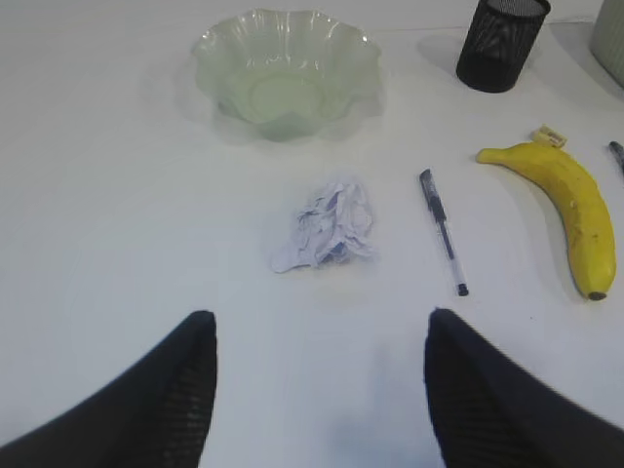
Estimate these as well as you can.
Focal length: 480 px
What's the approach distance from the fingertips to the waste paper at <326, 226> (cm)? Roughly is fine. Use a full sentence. Moving straight along its axis, the tool tip reaches the level of the waste paper at <326, 226> after 30 centimetres.
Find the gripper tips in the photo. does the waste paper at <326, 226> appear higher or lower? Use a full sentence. The waste paper at <326, 226> is higher in the photo.
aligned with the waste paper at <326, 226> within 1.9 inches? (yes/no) no
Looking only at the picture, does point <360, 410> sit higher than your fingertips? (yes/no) No.
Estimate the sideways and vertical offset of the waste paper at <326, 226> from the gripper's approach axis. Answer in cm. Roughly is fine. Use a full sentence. It's 1 centimetre right and 9 centimetres down in the gripper's frame.
